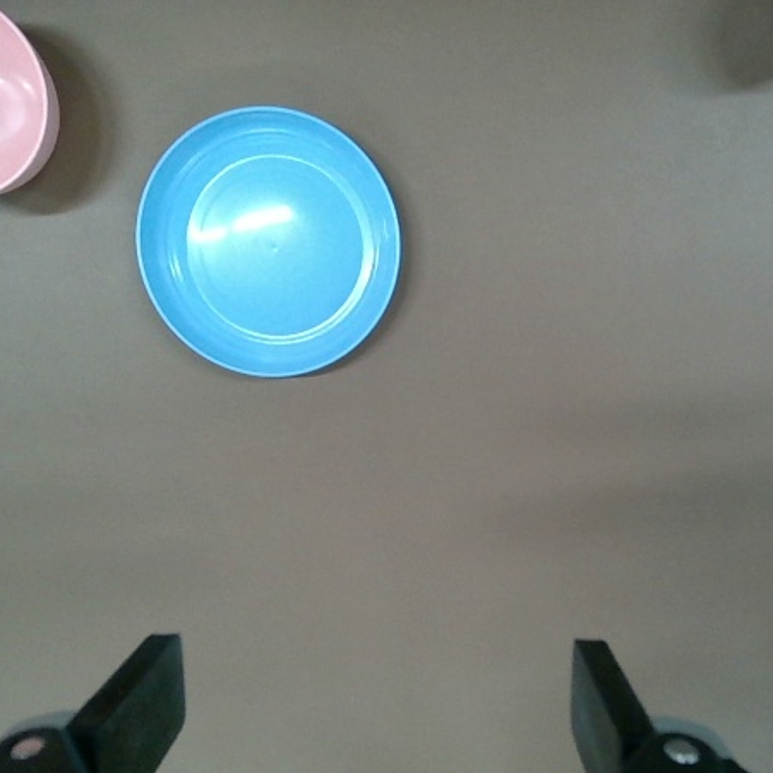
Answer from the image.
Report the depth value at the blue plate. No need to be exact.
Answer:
Roughly 20 inches.
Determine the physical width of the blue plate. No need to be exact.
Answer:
About 8 inches, judging by the image.
